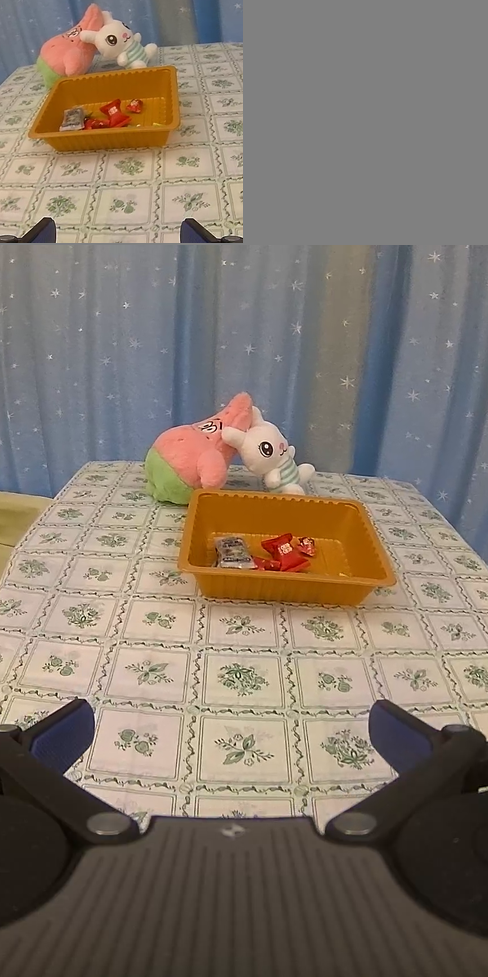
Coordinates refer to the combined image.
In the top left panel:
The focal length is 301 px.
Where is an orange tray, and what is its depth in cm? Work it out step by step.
Position in the image: (102, 143)
Edge pixels: (36, 116), (179, 105)
Size in pixels = sqrt((179 - 36)**2 + (116 - 105)**2) = 143 px
Real size ~ 27.1 cm
Distance from the camera = focal length * real size / size in pixels = 301 * 27.1 / 143 = 57.0 cm
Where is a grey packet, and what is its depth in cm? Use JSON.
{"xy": [71, 119], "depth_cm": 56.2}
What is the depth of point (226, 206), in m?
0.401
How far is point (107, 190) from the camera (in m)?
0.472
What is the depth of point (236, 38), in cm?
89.1
